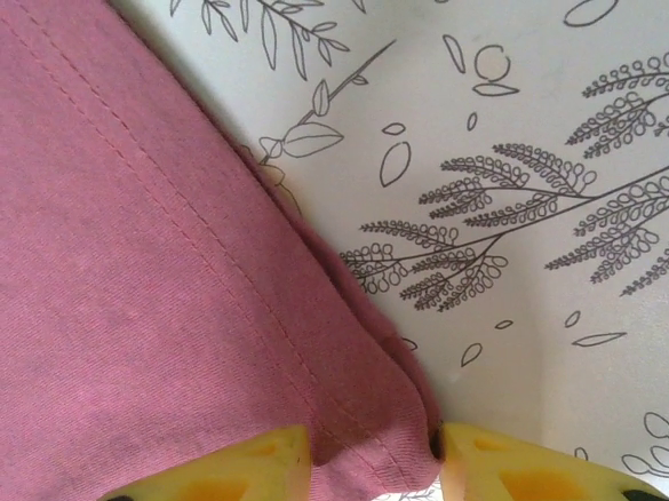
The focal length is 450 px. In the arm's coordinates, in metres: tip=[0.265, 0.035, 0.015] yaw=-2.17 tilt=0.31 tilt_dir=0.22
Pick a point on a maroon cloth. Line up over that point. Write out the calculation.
Maroon cloth: at (181, 320)
Going straight down, the gripper lands at: (374, 444)
Offset right in the image ≈ -0.043 m
Offset up in the image ≈ 0.025 m
Image right, in the arm's axes = (cos(yaw), sin(yaw)) = (cos(-2.17), sin(-2.17)) = (-0.564, -0.826)
Image up, in the arm's axes = (-sin(yaw), cos(yaw)) = (0.826, -0.564)
Move = offset right × image right + offset up × image up = -0.043 × (-0.564, -0.826) + 0.025 × (0.826, -0.564) = (0.045, 0.021) m
Target = tip + move = (0.265, 0.035) + (0.045, 0.021) = (0.310, 0.056) m
Distance to move = √(0.045² + 0.021²) = 0.050 m
Lined up before the move (within 0.02 m)? 0.050 ≥ 0.02, so no
